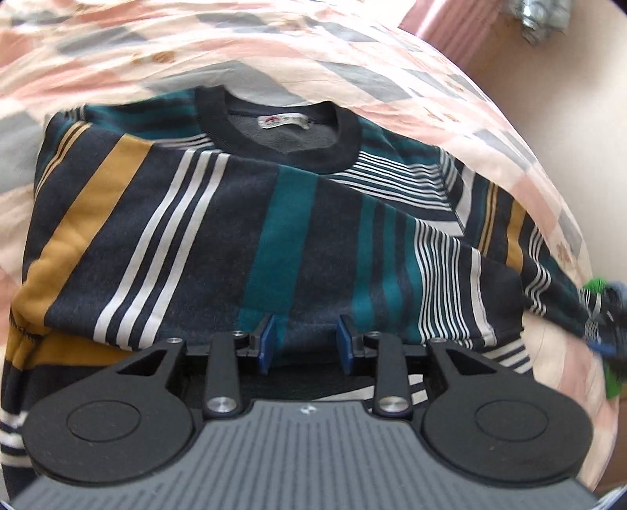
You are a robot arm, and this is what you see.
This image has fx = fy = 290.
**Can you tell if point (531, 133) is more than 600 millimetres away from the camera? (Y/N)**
Y.

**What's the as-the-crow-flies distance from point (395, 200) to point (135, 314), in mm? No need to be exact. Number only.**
239

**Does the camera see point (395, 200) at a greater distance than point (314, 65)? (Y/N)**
N.

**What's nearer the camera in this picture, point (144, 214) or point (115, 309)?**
point (115, 309)

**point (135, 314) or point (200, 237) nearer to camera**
point (135, 314)

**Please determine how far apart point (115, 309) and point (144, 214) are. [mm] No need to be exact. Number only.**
70

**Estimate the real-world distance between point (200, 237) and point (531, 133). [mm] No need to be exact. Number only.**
2014

